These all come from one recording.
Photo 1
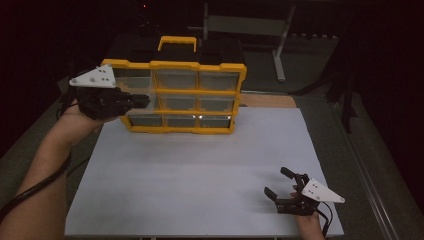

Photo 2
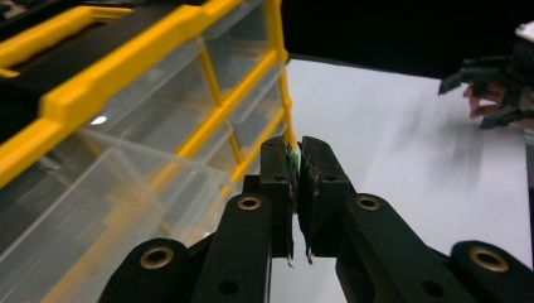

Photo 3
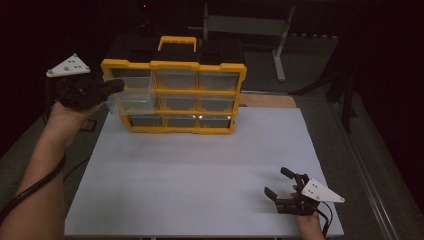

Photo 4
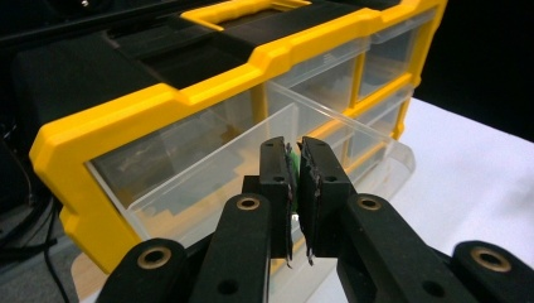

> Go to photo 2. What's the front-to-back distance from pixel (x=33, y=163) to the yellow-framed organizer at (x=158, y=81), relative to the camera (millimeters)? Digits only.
42
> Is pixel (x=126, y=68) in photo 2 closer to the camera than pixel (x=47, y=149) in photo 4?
No.
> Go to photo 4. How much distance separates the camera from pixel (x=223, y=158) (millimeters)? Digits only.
153
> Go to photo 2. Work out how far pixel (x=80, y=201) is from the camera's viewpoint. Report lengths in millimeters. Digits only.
142
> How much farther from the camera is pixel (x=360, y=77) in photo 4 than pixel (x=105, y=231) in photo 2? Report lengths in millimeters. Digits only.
121
